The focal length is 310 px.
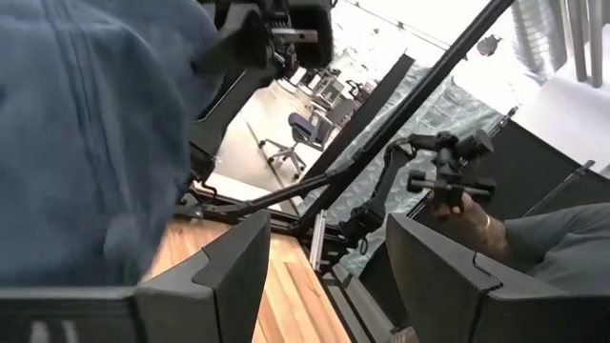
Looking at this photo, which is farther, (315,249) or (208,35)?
(315,249)

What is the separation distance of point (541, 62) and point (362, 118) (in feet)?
6.80

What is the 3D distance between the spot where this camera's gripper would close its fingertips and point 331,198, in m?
0.70

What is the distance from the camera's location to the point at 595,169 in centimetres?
193.8

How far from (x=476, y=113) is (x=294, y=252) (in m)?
2.09

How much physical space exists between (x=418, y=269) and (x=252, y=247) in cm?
4.5

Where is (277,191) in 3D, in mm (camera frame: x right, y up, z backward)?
(-68, -42, -724)

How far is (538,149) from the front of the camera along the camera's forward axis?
6.653 ft

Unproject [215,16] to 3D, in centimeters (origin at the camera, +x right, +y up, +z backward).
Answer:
(-8.6, 14.8, -28.8)

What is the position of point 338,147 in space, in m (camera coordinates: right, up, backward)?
(0.307, 0.260, -2.989)

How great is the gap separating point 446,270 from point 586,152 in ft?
12.31

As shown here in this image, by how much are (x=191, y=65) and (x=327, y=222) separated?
86.0 centimetres

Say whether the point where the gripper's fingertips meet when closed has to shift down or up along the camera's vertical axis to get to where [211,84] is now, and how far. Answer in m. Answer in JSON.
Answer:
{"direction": "up", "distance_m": 0.098}

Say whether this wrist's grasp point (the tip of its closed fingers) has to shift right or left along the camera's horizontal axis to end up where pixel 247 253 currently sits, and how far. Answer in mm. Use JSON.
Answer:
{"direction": "left", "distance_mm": 24}

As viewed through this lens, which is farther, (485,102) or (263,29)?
(485,102)

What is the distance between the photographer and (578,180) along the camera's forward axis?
1867mm

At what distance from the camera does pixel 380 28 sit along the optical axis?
4.22m

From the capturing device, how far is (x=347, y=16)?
14.825 feet

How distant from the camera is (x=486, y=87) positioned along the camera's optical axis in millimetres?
3486

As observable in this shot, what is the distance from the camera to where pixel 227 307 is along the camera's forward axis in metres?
0.06

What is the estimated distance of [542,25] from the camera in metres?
3.04

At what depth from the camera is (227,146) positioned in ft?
10.70

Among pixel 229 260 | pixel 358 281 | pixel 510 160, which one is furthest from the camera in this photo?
pixel 358 281

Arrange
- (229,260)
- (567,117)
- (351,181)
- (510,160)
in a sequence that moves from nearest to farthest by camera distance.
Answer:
(229,260), (351,181), (510,160), (567,117)

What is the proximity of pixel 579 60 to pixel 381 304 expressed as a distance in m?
2.84

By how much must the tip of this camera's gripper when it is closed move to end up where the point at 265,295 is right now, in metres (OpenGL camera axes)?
(-0.090, -0.213, -0.478)
